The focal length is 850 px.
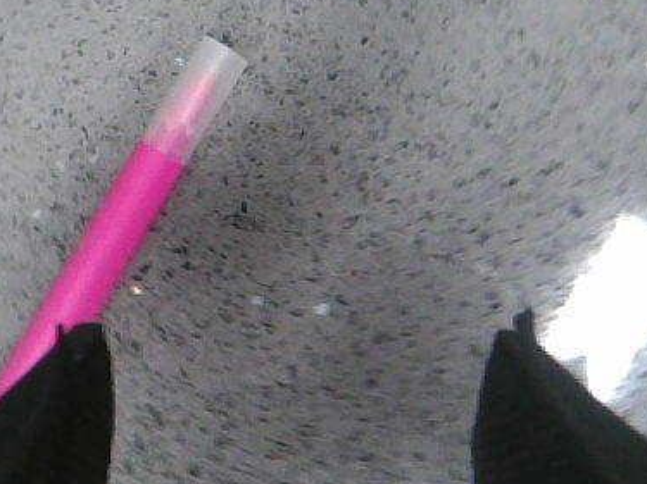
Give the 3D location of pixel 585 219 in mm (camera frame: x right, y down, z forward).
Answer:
(70, -6, 232)

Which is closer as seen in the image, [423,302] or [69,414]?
[69,414]

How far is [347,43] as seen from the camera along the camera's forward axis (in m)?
0.240

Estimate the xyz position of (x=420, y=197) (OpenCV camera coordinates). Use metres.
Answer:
(0.027, -0.013, 0.237)

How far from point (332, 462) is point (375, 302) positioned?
1.74 inches

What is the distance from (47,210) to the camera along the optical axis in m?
0.248

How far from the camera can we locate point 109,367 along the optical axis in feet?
0.346

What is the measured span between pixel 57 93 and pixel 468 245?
0.419ft

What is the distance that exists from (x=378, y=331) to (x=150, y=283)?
6.6 centimetres

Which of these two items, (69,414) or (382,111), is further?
(382,111)

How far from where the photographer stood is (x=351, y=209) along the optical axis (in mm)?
239

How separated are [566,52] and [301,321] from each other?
0.105 metres

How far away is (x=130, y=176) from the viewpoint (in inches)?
9.16

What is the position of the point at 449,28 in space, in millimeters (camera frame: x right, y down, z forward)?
(36, -60, 237)

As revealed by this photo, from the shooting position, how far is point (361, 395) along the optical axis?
0.781 feet

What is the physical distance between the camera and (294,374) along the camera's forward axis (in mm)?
240

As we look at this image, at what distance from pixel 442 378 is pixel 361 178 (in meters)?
0.058

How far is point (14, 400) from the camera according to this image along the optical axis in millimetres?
91

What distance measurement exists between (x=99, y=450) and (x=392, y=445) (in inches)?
5.65

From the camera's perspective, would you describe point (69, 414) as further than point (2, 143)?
No

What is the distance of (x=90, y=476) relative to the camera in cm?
10.1
